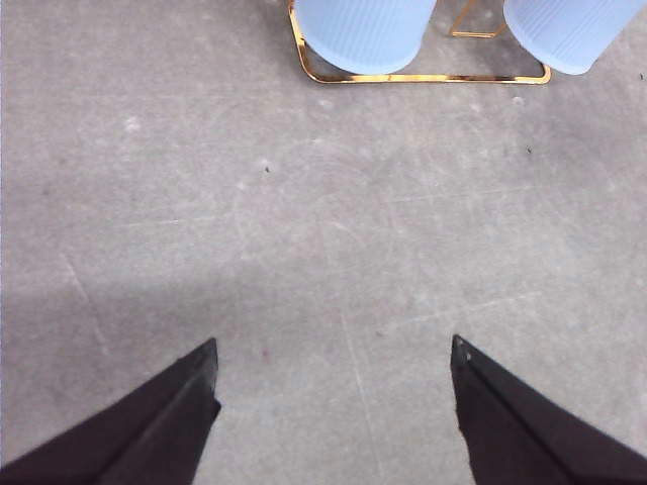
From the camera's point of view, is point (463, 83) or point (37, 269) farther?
point (463, 83)

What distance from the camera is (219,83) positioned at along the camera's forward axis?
0.979 ft

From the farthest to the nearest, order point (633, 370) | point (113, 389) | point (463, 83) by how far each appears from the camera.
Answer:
point (463, 83)
point (633, 370)
point (113, 389)

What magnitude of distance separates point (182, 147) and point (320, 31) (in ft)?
0.353

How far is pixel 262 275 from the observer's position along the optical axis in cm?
26.5

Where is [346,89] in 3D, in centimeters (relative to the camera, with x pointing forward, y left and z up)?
(33.2, -0.7, 11.0)

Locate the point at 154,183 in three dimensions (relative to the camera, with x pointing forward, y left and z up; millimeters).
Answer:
(262, 104, 33)

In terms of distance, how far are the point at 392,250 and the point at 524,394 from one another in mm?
206

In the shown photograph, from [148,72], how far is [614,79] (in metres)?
0.418

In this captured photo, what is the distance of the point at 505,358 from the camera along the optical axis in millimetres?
300

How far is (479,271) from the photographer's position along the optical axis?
12.46 inches

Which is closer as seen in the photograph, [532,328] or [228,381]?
[228,381]

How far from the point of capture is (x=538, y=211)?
0.353 m

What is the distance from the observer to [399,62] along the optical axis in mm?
291

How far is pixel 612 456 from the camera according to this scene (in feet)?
0.243

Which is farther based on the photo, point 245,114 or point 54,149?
point 245,114

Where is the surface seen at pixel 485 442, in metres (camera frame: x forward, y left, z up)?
(0.101, -0.033, -0.044)

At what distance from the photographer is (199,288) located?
0.824 feet

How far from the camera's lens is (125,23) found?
0.952 feet

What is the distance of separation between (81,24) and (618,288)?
41.3 centimetres

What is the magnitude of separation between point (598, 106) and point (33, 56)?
0.442 m

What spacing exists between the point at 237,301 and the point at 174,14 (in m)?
0.196

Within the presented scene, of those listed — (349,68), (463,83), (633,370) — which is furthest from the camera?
(463,83)
